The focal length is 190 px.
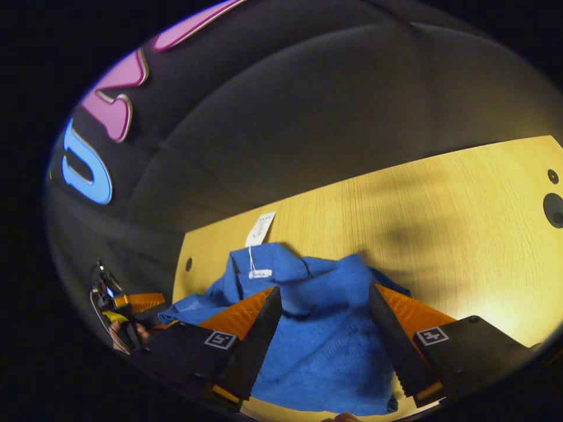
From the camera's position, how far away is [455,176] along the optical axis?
0.536 ft

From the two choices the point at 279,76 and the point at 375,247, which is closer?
the point at 279,76

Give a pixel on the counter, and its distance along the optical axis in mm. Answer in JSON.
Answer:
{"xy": [470, 235], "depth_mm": 127}

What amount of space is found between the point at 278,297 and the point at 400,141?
27.1 centimetres

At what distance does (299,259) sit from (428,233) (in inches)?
6.98

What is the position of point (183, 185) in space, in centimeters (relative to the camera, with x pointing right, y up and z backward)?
(-23.0, 6.6, -39.2)

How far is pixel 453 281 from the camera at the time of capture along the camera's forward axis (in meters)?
0.120

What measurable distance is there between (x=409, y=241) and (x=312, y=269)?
133 millimetres

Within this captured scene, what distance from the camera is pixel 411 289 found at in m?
0.152

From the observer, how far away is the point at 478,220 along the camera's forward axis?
12.3 centimetres

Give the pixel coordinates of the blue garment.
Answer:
[317,328]

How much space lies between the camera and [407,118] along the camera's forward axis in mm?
172

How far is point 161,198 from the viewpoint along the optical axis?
454 mm

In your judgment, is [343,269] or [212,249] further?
[212,249]

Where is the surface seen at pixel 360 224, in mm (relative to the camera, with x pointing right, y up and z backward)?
(107, -21, -238)

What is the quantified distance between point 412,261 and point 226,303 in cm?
33.8

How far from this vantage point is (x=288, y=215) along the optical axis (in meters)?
0.345

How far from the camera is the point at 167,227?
2.177 ft

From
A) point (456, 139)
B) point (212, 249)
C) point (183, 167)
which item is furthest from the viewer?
point (212, 249)
